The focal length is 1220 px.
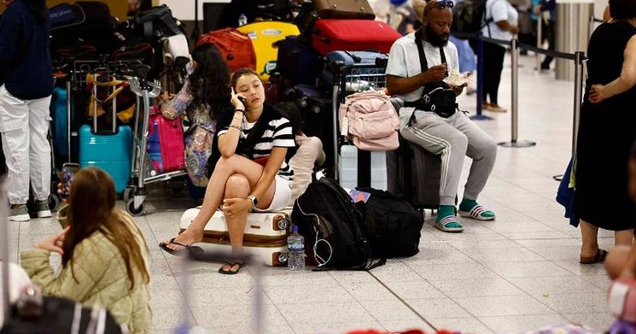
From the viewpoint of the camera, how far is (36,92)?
7849 mm

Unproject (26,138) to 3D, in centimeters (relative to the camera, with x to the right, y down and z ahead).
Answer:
(-193, -19, 800)

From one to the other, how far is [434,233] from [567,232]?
0.83 metres

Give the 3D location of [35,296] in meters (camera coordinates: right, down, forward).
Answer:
(-0.83, 0.38, 3.54)

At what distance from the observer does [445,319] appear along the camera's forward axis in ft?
18.8

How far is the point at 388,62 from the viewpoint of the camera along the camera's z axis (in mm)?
8114

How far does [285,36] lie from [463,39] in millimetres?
4735

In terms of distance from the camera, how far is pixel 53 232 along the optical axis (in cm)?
764

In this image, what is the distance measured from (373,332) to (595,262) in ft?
10.9

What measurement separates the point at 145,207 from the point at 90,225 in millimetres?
4094

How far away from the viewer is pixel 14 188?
797 centimetres

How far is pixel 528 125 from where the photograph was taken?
43.8ft

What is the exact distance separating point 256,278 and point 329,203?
3.75m

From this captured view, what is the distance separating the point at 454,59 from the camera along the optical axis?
8072 millimetres

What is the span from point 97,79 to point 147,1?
7.60 meters

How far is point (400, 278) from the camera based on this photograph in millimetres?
6558

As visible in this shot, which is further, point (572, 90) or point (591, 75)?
point (572, 90)

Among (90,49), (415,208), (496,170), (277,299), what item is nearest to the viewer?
(277,299)

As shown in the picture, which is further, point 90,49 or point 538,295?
point 90,49

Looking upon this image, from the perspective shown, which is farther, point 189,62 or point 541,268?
point 189,62

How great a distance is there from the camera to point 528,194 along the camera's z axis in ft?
30.3

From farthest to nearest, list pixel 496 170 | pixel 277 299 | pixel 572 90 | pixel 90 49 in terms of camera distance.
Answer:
1. pixel 572 90
2. pixel 496 170
3. pixel 90 49
4. pixel 277 299

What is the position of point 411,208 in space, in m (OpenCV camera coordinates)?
(0.54, 0.24, 7.09)
